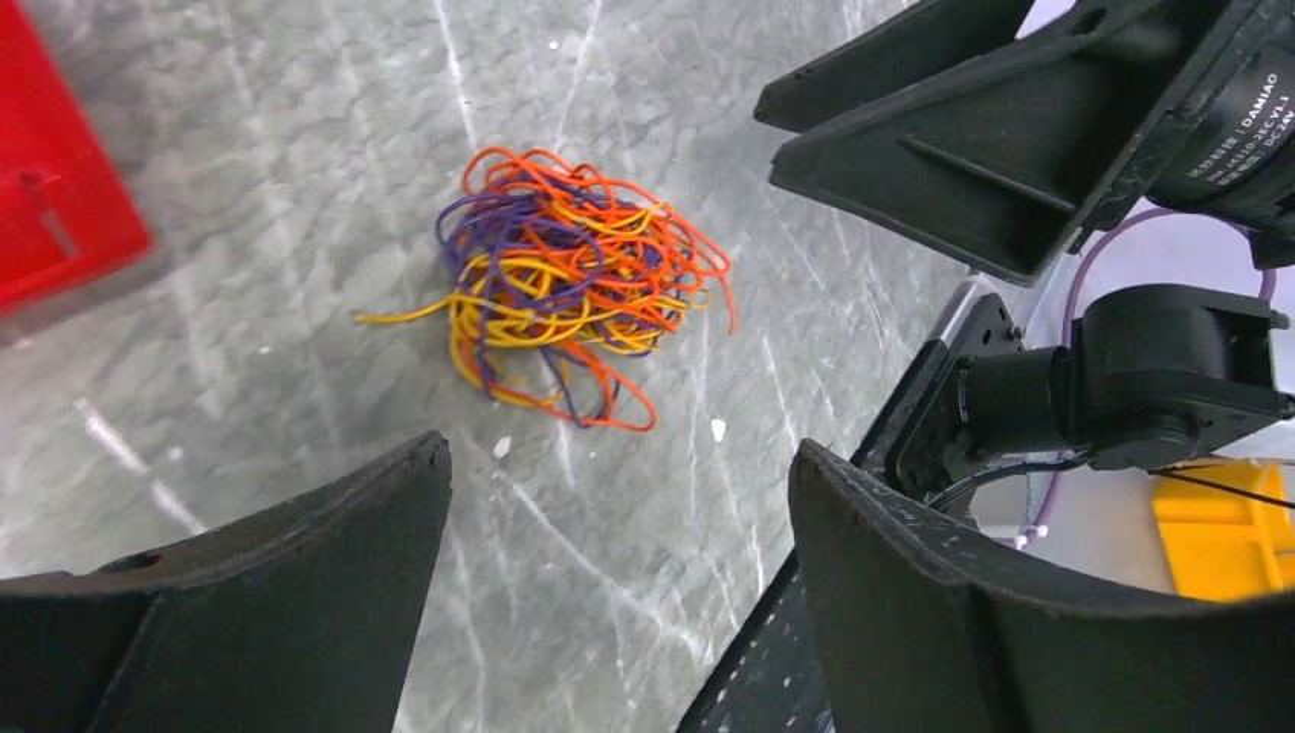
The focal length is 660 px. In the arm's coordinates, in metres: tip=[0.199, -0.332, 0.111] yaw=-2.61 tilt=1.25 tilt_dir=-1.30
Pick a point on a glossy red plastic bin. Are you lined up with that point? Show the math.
Glossy red plastic bin: at (74, 232)
Going straight down, the gripper lands at: (449, 480)
Offset right in the image ~ -0.106 m
Offset up in the image ~ 0.043 m
Image right, in the arm's axes = (cos(yaw), sin(yaw)) = (cos(-2.61), sin(-2.61)) = (-0.862, -0.507)
Image up, in the arm's axes = (-sin(yaw), cos(yaw)) = (0.507, -0.862)
Move = offset right * image right + offset up * image up = -0.106 * (-0.862, -0.507) + 0.043 * (0.507, -0.862) = (0.113, 0.017) m
Target = tip + move = (0.199, -0.332) + (0.113, 0.017) = (0.312, -0.315) m
Length of the move = sqrt(0.113**2 + 0.017**2) = 0.114 m
Lined up (within 0.02 m)? 0.114 >= 0.02, so no
